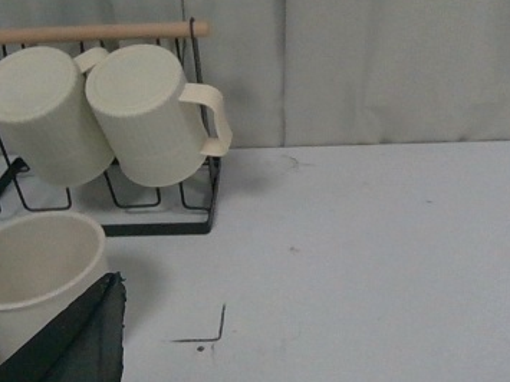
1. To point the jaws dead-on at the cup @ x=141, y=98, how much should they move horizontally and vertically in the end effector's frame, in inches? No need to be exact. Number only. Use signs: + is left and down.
+5, +4
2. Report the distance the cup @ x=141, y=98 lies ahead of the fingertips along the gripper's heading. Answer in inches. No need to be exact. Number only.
12
